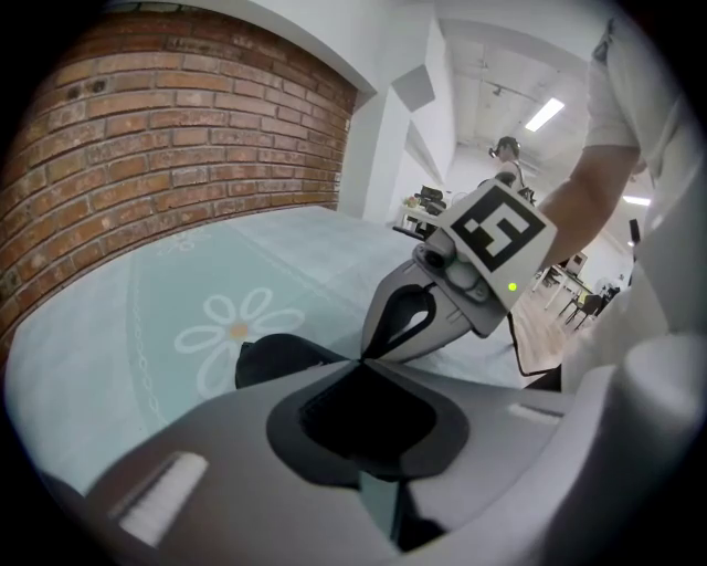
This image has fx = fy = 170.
<question>From the camera, how far is the point at (456, 296)? No need to be exact. Write numbers in words.</question>
<answer>thirteen centimetres</answer>
<question>From the camera, how far is the point at (220, 354)? No need to be exact. Write numbers in words.</question>
<answer>fourteen centimetres</answer>
<question>From the camera, how far is the point at (250, 370)? No need to be exact. Write numbers in words.</question>
<answer>ten centimetres</answer>
<question>From the camera, how far is the point at (312, 337)? No need to be exact. Write numbers in words.</question>
<answer>nineteen centimetres</answer>
<question>From the camera, how far is the point at (421, 286)? No need to be exact. Write numbers in words.</question>
<answer>fifteen centimetres</answer>
